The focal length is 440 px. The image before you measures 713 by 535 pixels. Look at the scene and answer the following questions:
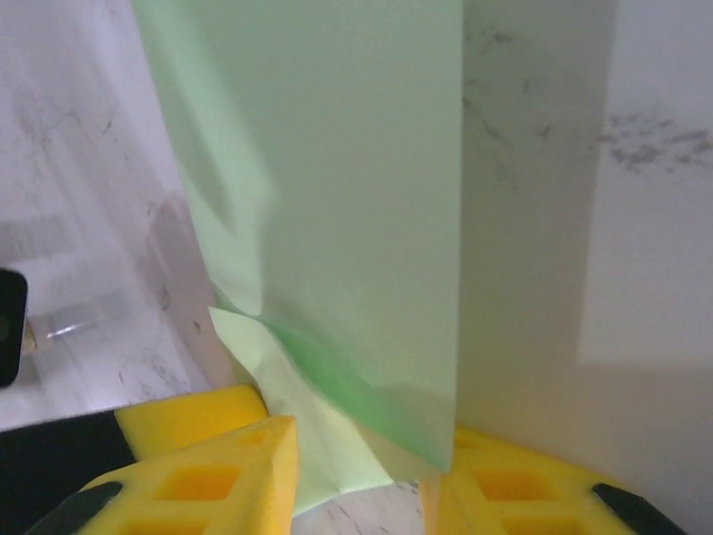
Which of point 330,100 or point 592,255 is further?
point 330,100

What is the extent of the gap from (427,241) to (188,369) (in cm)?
13.9

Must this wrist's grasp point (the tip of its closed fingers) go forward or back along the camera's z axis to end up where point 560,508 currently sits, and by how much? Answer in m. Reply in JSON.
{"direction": "back", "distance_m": 0.035}

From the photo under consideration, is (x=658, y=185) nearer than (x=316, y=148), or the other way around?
(x=658, y=185)

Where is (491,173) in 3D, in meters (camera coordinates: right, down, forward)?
(0.021, -0.015, 0.068)

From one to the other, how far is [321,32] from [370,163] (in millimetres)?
25

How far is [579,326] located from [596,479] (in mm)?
24

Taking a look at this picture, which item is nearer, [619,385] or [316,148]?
[619,385]

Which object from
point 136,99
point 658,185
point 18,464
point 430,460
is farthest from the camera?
point 136,99

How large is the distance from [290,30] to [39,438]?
0.116 metres

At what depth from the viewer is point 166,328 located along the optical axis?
0.606 ft

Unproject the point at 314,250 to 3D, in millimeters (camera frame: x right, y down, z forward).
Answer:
(-9, -5, 95)

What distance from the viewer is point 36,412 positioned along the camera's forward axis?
0.586 m

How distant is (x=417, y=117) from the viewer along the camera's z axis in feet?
0.231

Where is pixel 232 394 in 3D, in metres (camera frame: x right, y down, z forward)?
(-0.038, 0.037, 0.134)

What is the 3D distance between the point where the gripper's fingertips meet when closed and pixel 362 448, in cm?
0.9

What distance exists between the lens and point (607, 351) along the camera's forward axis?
0.063 meters

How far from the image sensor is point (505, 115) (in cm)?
6.4

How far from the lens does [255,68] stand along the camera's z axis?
3.62 inches

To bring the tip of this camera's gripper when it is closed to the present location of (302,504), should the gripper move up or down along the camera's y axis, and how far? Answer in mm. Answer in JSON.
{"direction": "down", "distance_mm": 32}

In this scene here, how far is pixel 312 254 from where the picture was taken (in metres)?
0.096

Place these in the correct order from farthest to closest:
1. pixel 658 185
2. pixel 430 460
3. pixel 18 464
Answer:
pixel 18 464
pixel 430 460
pixel 658 185

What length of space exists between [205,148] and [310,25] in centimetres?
5.0

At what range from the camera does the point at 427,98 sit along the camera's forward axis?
0.225ft

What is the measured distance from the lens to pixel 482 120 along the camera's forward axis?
66mm

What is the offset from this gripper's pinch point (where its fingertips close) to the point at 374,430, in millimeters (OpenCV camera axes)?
(3, -1, 2)
